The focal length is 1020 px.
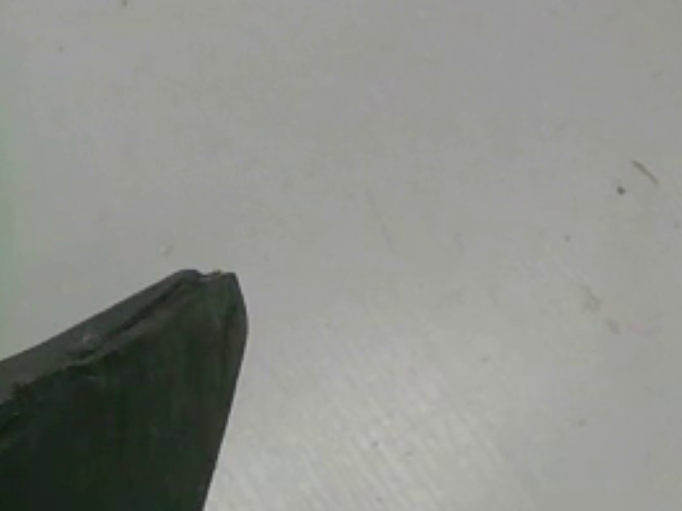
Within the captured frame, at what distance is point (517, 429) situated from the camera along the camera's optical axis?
378mm

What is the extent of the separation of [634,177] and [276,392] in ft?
0.581

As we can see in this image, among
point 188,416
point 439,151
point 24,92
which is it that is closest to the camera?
point 188,416

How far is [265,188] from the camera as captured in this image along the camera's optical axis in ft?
1.259

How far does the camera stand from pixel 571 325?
1.298ft

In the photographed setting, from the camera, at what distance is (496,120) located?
1.364 feet

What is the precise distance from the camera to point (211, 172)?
381 mm

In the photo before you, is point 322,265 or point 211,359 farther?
point 322,265

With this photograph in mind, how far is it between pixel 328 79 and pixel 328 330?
0.100 m

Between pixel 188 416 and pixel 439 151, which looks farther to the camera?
pixel 439 151

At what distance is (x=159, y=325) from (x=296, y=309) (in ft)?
0.811

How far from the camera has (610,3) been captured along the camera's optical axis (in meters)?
0.449

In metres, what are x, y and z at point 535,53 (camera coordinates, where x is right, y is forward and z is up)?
(0.084, 0.431, 0.088)

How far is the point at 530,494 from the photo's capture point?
0.372m

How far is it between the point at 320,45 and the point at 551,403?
0.167 metres

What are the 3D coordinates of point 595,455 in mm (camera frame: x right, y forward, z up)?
(96, 382, -76)

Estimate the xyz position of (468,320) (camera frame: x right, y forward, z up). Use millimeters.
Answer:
(48, 387, -24)

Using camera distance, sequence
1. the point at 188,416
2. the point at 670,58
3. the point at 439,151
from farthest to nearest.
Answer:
the point at 670,58 > the point at 439,151 > the point at 188,416

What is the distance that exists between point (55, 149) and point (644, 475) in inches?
9.66

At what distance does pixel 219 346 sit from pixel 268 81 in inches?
10.29

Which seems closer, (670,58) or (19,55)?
(19,55)

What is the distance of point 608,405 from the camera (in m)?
0.389

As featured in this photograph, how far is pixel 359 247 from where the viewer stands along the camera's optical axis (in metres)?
0.385
